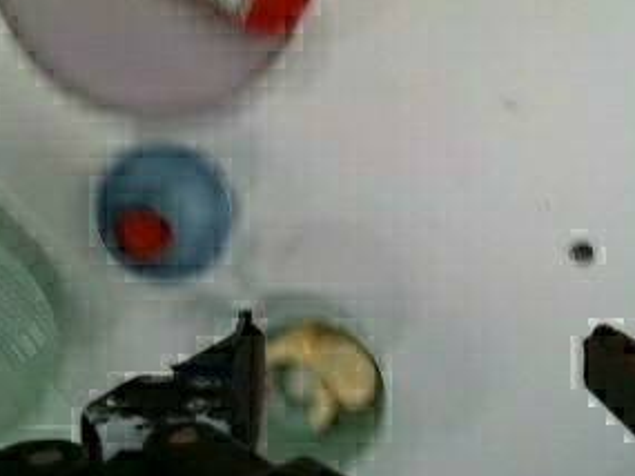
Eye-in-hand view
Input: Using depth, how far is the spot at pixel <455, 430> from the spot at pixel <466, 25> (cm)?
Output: Best guess: 33.3 cm.
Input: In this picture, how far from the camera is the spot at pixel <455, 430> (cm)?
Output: Roughly 55.7 cm.
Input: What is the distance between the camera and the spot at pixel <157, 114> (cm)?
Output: I'd say 54.5 cm.
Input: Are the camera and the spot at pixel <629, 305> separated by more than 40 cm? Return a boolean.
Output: True
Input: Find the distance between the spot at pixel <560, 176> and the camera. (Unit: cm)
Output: Around 57.3 cm.
